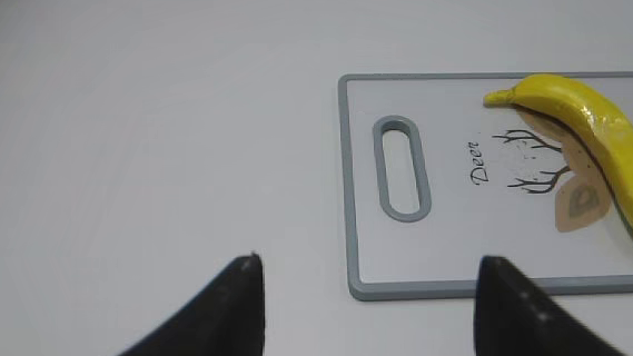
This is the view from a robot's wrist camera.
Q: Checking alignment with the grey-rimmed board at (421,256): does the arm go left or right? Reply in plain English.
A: Relative to my fingers, the grey-rimmed board at (421,256) is on my right.
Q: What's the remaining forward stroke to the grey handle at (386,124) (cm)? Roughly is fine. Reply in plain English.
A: Ignoring sideways offset, the grey handle at (386,124) is ahead of the fingertips along the approach axis by 36 centimeters.
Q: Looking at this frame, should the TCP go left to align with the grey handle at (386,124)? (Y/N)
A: N
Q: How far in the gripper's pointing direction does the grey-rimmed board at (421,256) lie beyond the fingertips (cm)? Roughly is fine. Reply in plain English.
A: The forward distance from the fingertips along the tool axis to the grey-rimmed board at (421,256) is 24 centimeters.
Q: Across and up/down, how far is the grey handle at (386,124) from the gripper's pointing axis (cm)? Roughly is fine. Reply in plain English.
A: To center the grey handle at (386,124) on the tool axis, the gripper moves 2 centimeters to the right and 7 centimeters down.
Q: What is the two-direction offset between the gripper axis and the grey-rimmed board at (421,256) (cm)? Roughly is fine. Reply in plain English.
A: To line the gripper up with the grey-rimmed board at (421,256) in its own frame, it should move 4 centimeters to the right and 14 centimeters down.
